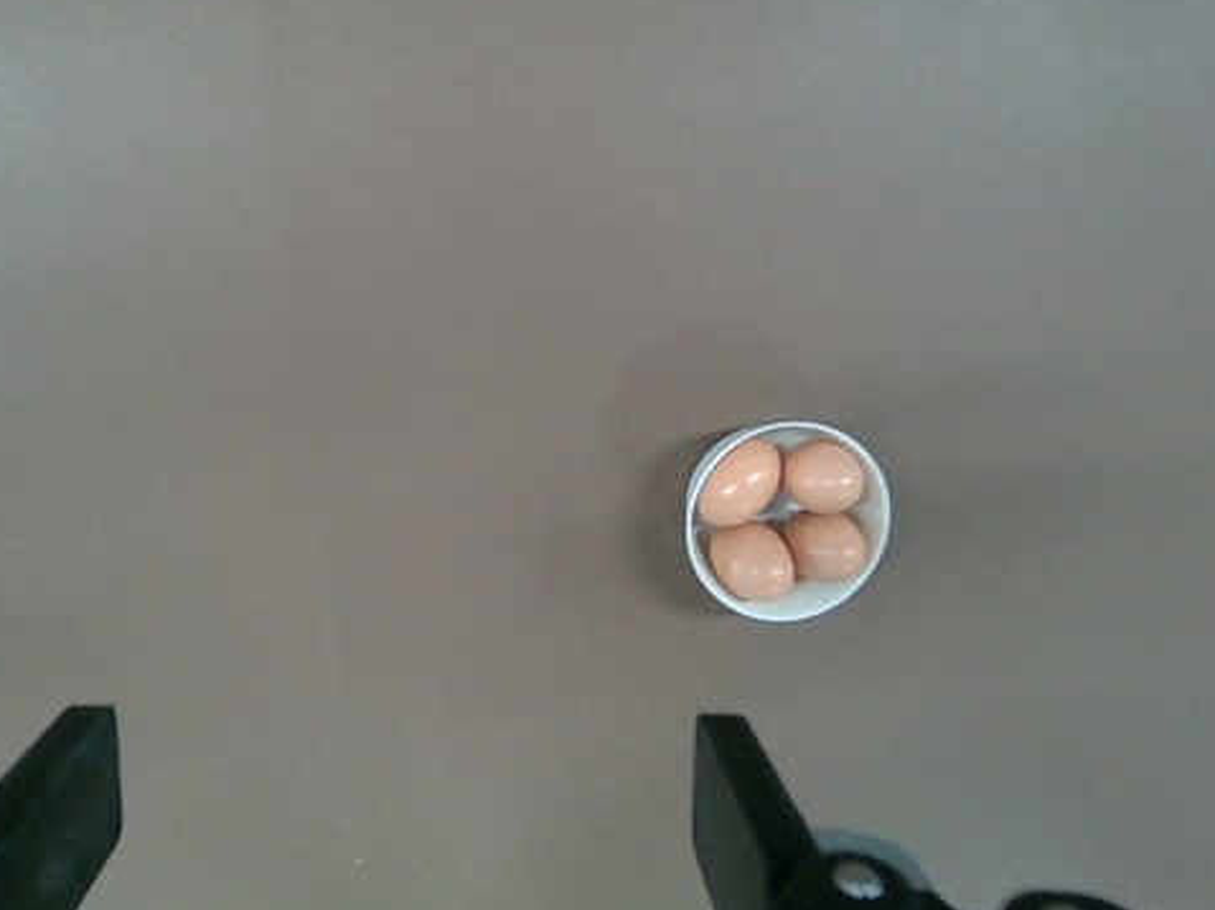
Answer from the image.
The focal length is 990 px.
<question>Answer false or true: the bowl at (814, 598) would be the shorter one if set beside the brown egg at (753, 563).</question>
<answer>false</answer>
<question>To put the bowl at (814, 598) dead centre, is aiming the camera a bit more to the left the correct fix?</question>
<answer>no</answer>
